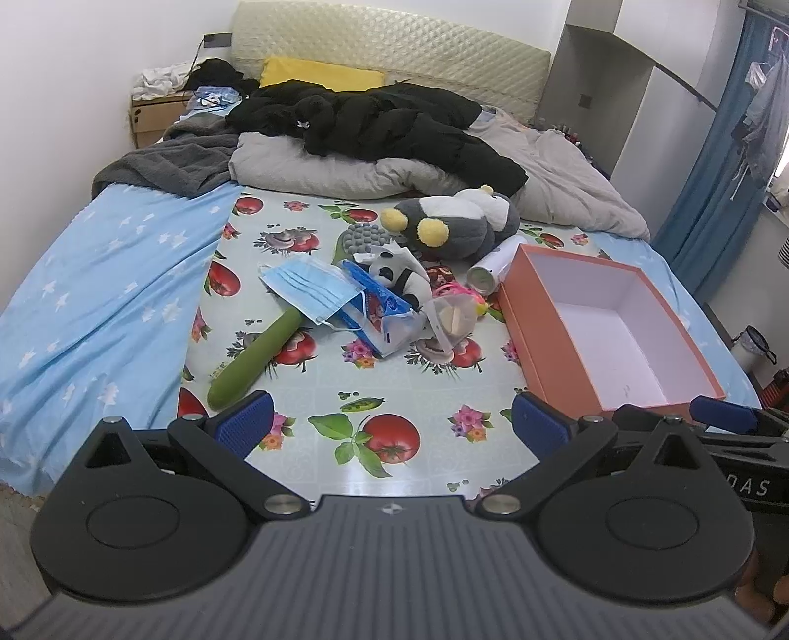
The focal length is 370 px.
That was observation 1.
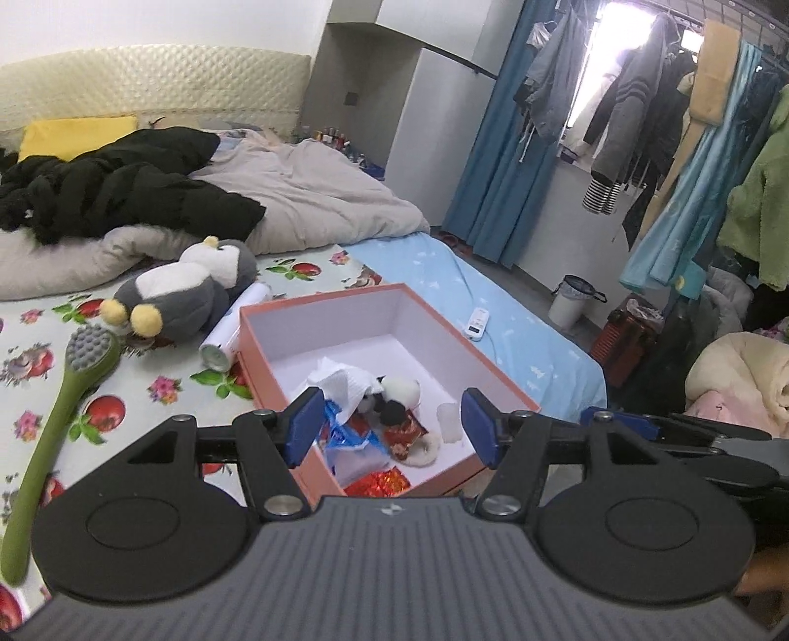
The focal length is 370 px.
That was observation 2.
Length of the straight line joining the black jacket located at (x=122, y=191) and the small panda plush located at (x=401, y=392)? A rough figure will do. 71 centimetres
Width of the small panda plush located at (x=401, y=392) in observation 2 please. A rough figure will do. 6 centimetres
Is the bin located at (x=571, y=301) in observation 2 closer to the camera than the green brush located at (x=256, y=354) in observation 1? no
